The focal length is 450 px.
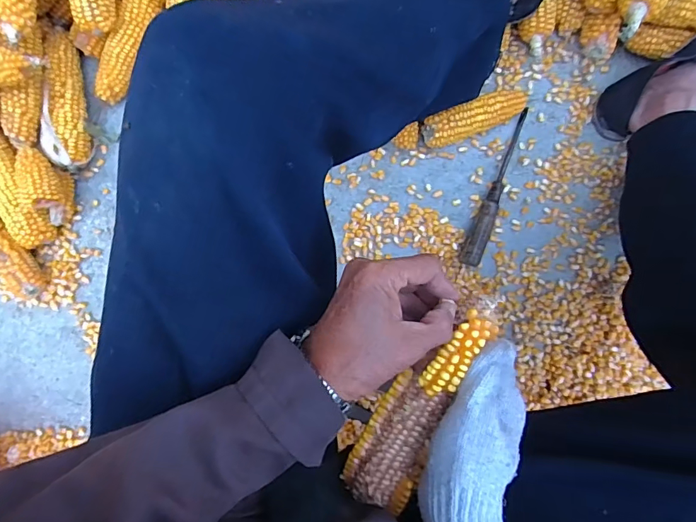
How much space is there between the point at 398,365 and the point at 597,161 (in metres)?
0.497

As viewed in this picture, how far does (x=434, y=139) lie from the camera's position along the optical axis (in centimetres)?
59.7

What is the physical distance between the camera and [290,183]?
29.9cm

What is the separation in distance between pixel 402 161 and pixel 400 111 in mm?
193

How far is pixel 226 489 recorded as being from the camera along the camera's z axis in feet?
0.811

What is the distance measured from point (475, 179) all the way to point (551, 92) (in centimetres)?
15.7

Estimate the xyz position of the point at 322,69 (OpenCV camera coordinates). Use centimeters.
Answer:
(-1.7, -12.4, 29.4)

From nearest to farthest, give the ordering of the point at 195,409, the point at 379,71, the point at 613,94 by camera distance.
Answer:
the point at 195,409, the point at 379,71, the point at 613,94

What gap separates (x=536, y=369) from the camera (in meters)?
0.616

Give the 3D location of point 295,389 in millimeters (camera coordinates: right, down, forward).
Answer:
(-30, 74, 263)

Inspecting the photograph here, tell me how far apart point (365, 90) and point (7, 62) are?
0.451 metres

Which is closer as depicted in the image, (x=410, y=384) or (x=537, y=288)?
(x=410, y=384)

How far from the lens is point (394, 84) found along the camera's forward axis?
38.9 centimetres

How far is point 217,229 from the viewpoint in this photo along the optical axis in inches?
10.56

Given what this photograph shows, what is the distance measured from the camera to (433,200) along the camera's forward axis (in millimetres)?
627

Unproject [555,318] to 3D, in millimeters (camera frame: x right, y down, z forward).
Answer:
(281, 78, 614)

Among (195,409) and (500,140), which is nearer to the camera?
(195,409)

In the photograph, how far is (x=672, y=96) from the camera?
51.5 centimetres

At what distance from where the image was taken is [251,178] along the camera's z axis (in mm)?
274

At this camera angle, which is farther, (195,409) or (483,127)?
(483,127)

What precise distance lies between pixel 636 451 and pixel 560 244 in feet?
1.081

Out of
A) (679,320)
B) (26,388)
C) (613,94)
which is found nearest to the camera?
(679,320)

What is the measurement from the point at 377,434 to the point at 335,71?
0.841ft
